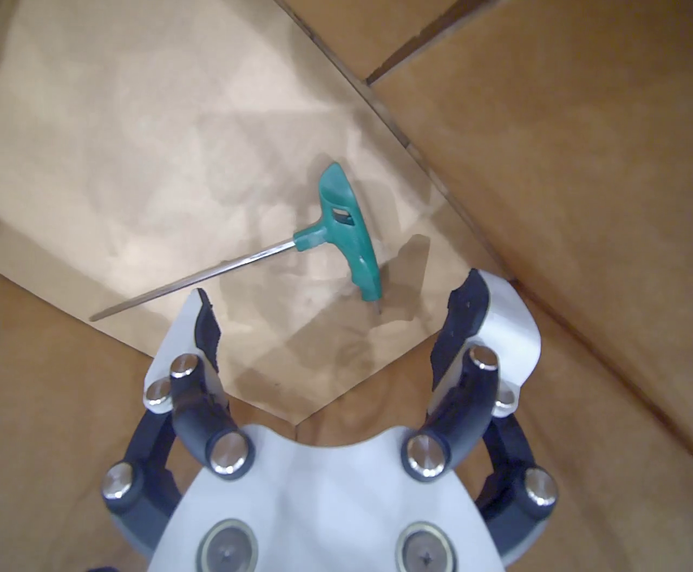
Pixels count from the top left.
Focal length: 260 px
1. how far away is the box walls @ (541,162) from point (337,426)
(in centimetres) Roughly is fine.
Estimated: 21cm.
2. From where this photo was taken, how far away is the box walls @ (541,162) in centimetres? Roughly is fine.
Its depth is about 4cm.
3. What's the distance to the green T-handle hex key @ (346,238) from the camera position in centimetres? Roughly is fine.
I'd estimate 13cm.
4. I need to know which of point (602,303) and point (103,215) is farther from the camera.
Point (103,215) is deeper.
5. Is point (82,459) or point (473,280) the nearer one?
It looks like point (473,280) is nearer.
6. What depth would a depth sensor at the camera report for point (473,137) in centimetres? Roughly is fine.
Maybe 6cm.
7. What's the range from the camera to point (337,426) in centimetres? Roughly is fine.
Approximately 20cm.
